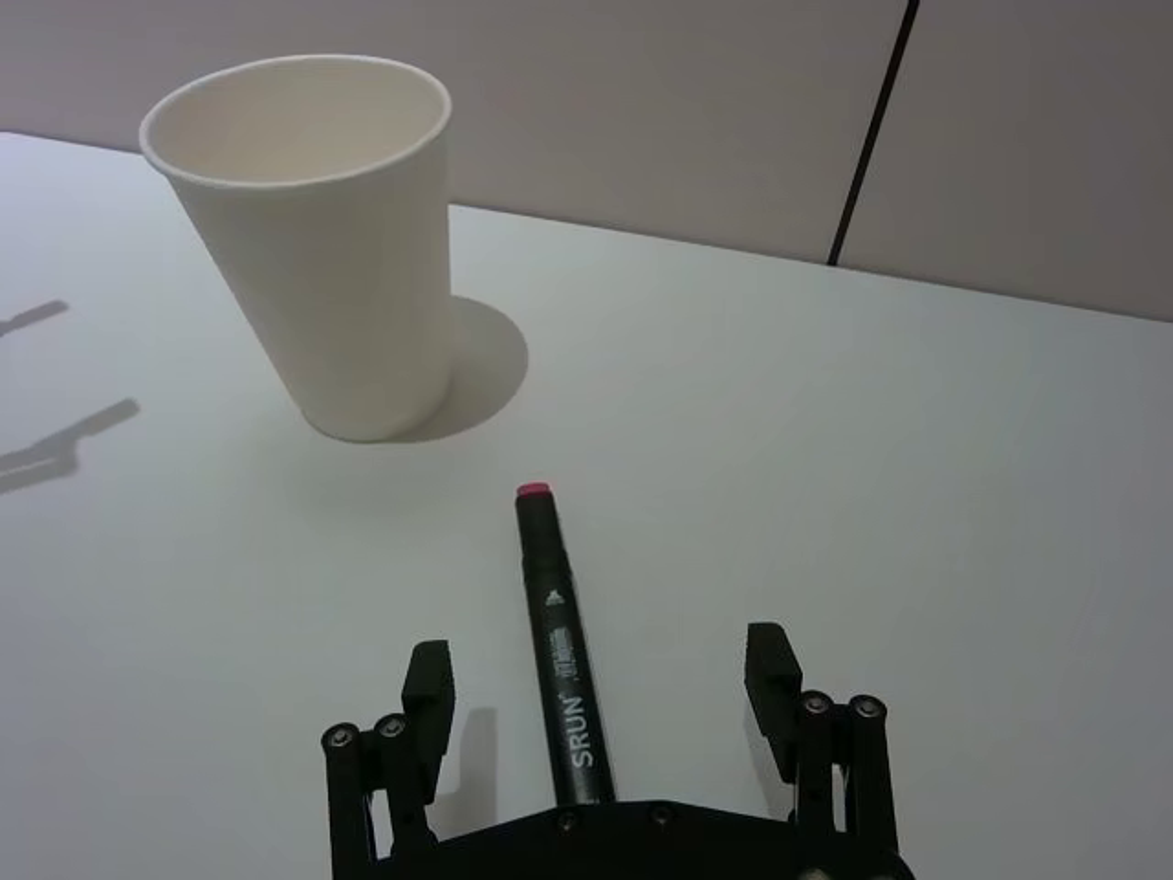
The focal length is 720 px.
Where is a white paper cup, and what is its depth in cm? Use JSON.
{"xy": [327, 244], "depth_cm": 20.0}
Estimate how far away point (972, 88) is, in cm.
27.8
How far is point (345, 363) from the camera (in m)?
0.242
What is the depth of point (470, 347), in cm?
31.3
